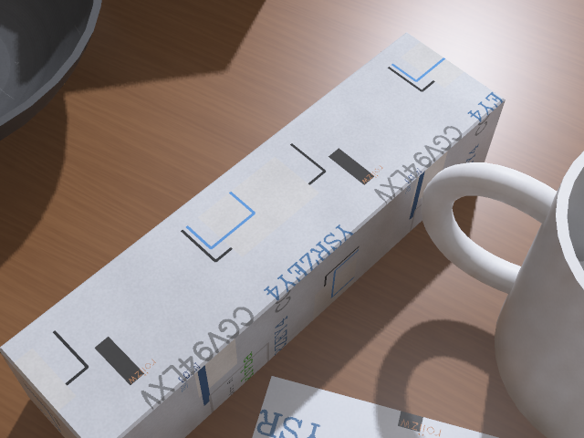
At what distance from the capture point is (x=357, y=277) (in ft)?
1.003

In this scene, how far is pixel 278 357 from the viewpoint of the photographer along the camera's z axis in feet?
0.957

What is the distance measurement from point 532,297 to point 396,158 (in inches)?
2.61

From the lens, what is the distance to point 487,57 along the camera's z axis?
0.367 meters

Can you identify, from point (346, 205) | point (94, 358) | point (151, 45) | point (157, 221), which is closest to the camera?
point (94, 358)

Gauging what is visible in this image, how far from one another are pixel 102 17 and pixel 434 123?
16.2 centimetres

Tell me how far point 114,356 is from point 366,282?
0.098 metres

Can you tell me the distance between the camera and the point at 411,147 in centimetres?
29.1

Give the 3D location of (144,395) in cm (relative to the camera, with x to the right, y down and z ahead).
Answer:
(-4.1, 4.9, 24.2)

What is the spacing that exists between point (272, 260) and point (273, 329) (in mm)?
23

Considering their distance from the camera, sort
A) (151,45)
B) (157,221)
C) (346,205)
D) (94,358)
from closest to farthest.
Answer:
(94,358)
(346,205)
(157,221)
(151,45)

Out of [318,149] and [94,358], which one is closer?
[94,358]

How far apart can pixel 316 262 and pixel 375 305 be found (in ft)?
0.149

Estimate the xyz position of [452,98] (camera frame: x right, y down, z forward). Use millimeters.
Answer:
(56, -42, 303)

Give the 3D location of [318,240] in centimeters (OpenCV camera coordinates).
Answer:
(0.8, 0.7, 27.1)

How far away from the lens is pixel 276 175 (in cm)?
28.4

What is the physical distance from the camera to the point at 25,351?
24.9cm

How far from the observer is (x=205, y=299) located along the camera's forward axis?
0.849ft

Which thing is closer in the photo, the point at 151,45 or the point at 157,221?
the point at 157,221

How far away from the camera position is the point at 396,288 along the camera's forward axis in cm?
30.6

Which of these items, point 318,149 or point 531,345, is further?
point 318,149

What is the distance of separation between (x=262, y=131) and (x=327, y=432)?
124mm

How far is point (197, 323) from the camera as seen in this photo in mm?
255
